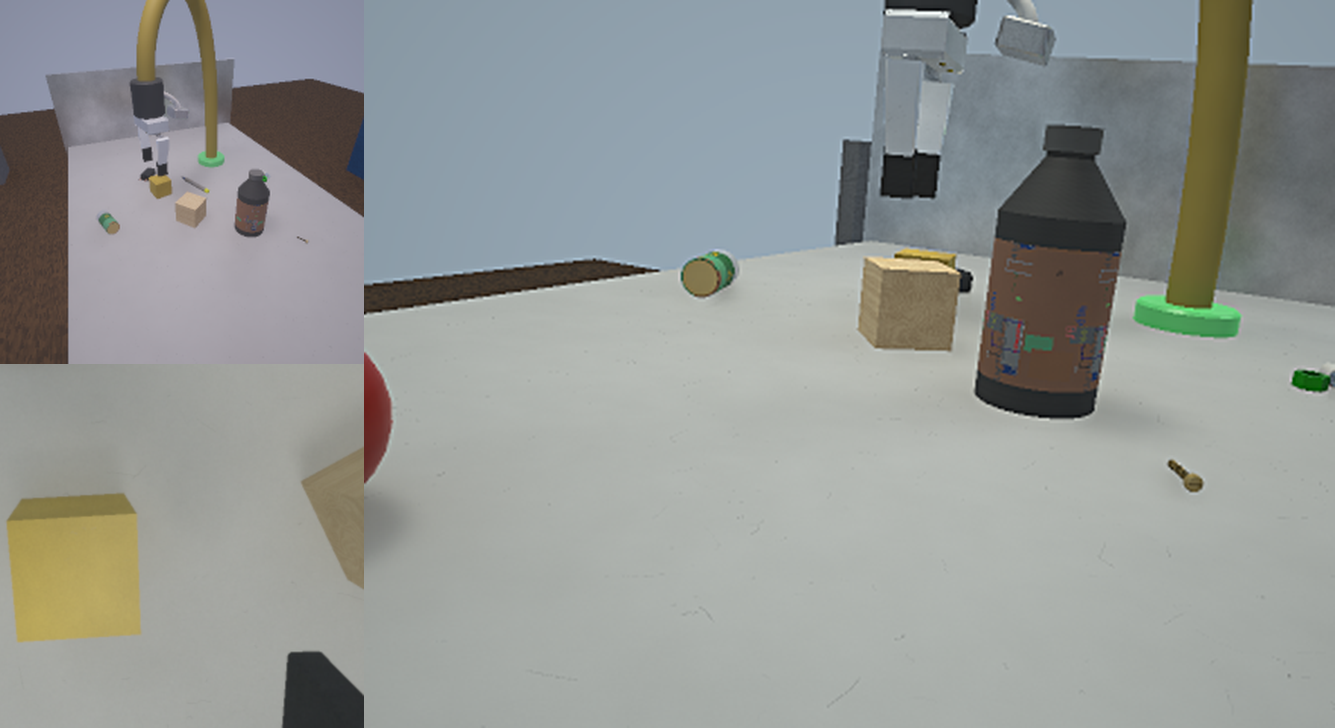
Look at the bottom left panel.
Distance of the spot at 291,592 from the lens? Tell me briefly.
Estimated at 24.2 cm.
Is the spot at 264,663 at less than 14 cm from the camera? (Y/N)
N
depth of the spot at 133,695
Tell me briefly.
Around 24.0 cm.
